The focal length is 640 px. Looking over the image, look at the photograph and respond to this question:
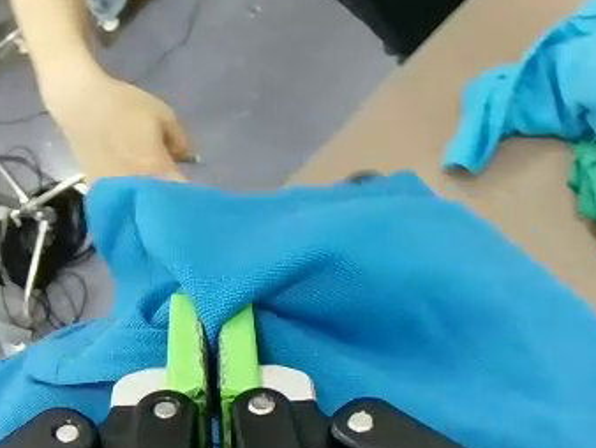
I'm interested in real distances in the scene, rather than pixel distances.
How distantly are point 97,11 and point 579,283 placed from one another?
2.00m

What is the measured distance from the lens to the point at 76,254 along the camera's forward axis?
6.552ft

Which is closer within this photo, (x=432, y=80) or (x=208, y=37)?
(x=432, y=80)

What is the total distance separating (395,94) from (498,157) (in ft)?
0.45

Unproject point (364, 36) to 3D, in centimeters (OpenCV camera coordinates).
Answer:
(19.2, -52.6, 175.3)

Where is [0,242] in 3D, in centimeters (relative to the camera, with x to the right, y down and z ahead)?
(-105.2, 8.4, 211.5)

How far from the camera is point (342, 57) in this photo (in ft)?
5.80

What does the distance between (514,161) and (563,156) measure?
0.169ft

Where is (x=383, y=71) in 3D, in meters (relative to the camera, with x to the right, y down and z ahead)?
(0.237, -0.411, 1.702)

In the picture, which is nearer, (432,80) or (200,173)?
(432,80)

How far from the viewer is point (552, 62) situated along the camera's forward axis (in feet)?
1.93

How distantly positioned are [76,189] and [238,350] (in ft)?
6.80

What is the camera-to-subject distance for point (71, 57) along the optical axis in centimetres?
52.8

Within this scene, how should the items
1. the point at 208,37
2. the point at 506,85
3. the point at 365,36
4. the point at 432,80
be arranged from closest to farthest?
the point at 506,85 < the point at 432,80 < the point at 365,36 < the point at 208,37

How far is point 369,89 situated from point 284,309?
1.62 m

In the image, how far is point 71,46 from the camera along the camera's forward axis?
0.53 meters

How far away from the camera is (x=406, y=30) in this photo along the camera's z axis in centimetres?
95.1

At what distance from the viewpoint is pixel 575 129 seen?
0.58 m

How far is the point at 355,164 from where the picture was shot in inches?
27.40

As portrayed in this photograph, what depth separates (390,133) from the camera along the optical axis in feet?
2.26

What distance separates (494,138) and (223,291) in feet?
1.71

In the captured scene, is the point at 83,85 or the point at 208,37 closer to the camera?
the point at 83,85

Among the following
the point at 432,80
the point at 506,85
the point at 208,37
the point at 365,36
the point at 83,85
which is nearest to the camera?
the point at 83,85
